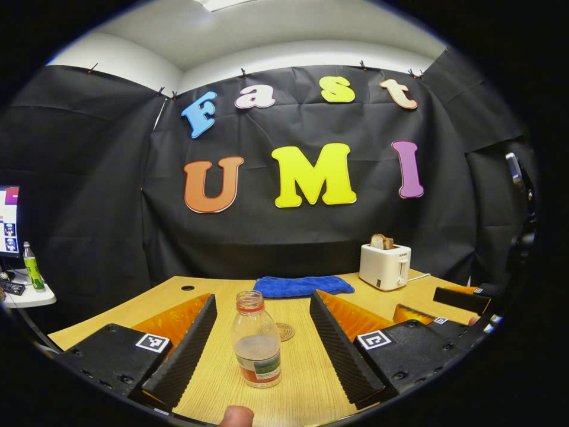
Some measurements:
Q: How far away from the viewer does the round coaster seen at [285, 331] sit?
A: 38.7cm, roughly.
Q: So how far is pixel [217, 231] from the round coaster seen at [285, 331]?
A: That's roughly 52.9cm.
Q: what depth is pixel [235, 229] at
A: Roughly 75.2cm.
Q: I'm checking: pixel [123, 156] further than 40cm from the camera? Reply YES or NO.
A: YES
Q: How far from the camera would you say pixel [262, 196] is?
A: Roughly 77.4cm from the viewpoint.
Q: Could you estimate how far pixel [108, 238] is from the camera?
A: The camera is 55.0cm from pixel [108, 238].
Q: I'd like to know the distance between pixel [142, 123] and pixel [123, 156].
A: They're about 29.0cm apart.
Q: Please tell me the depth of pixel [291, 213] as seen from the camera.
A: 75.6cm or so.
